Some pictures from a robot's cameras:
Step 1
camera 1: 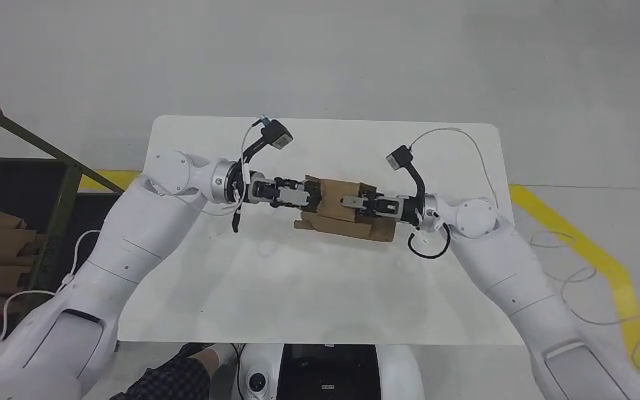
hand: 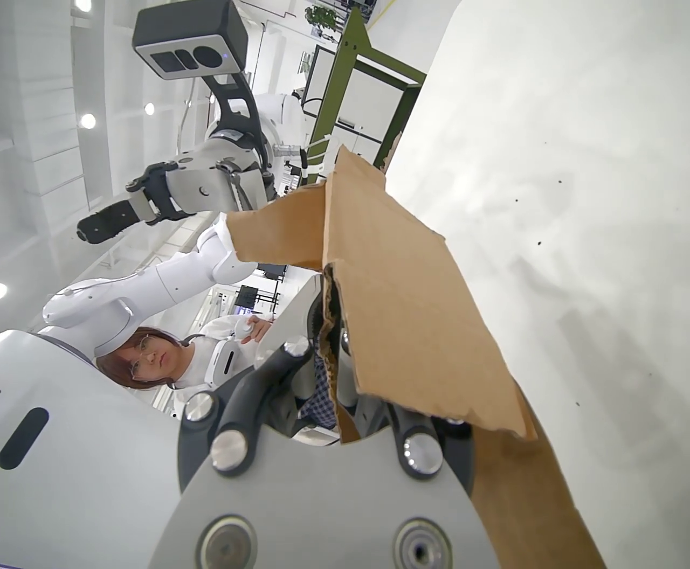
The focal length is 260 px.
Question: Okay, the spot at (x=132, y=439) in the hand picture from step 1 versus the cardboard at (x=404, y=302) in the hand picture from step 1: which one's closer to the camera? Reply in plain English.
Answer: Measured from the camera, the closer of the spot at (x=132, y=439) in the hand picture from step 1 and the cardboard at (x=404, y=302) in the hand picture from step 1 is the cardboard at (x=404, y=302) in the hand picture from step 1.

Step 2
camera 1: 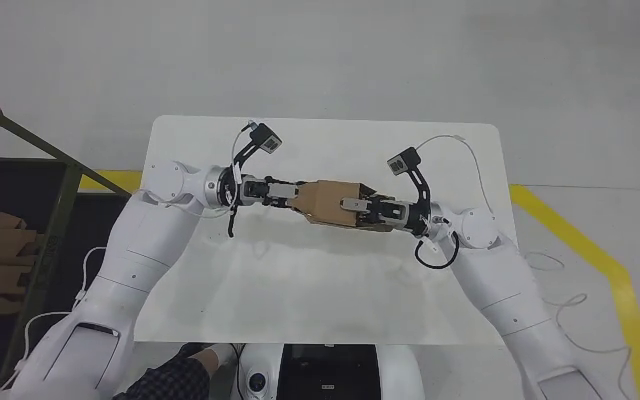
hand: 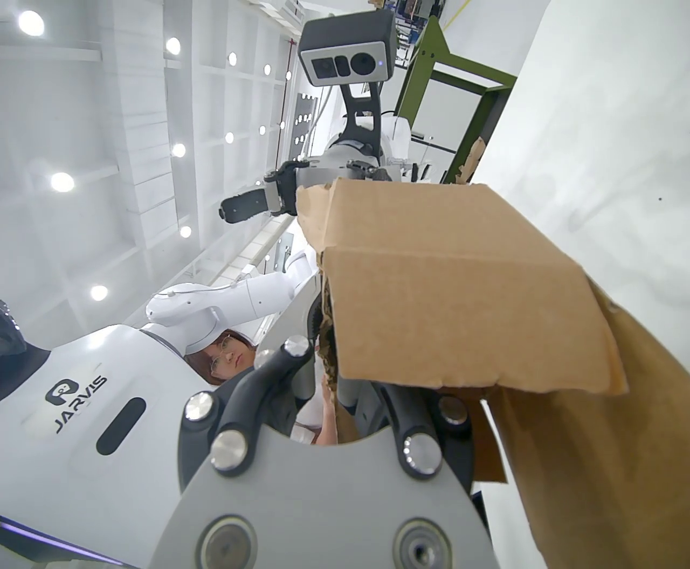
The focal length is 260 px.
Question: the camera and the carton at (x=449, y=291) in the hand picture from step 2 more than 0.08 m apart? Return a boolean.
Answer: false

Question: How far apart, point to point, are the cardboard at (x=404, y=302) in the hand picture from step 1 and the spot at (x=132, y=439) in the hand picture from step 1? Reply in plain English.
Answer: Between the cardboard at (x=404, y=302) in the hand picture from step 1 and the spot at (x=132, y=439) in the hand picture from step 1, the distance is 0.445 m.

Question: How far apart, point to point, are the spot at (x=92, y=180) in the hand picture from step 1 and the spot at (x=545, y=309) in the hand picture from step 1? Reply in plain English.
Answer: The spot at (x=92, y=180) in the hand picture from step 1 and the spot at (x=545, y=309) in the hand picture from step 1 sit about 5.424 m from each other.

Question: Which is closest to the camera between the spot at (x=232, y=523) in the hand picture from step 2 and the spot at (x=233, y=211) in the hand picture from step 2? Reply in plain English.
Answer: Comparing the spot at (x=232, y=523) in the hand picture from step 2 with the spot at (x=233, y=211) in the hand picture from step 2, the nearer to the camera is the spot at (x=232, y=523) in the hand picture from step 2.

